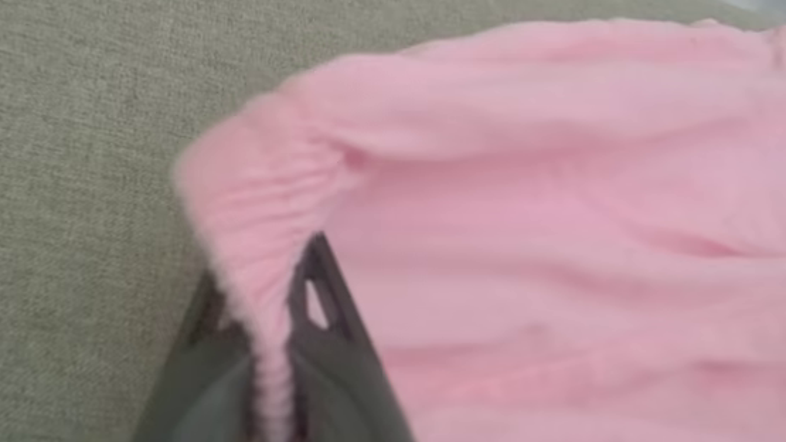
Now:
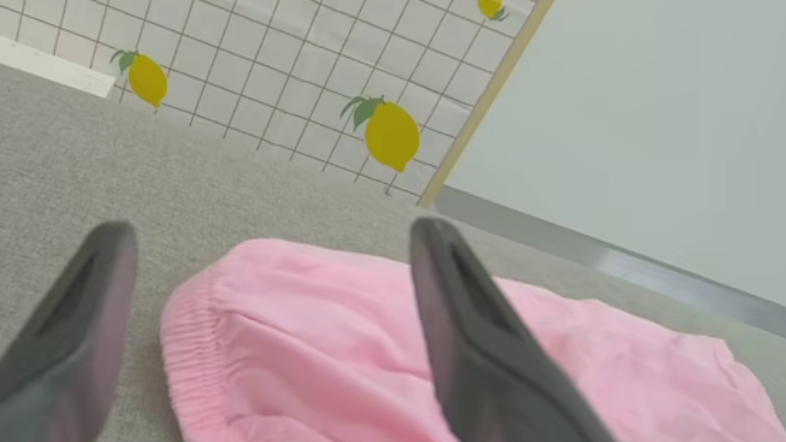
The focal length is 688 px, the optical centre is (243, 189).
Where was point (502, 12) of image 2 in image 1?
out of view
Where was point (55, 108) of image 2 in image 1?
out of view
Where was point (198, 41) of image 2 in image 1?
out of view
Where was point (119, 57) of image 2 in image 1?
out of view
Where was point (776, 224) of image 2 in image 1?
out of view
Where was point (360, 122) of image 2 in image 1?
out of view
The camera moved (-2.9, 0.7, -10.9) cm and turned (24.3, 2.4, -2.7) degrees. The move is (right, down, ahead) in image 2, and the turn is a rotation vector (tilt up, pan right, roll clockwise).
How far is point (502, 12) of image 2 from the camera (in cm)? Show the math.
In image 1: out of view, so can't triangulate
Depth ≈ 83.9 cm
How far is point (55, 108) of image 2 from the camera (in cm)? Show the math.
In image 1: out of view, so can't triangulate
Depth ≈ 37.3 cm
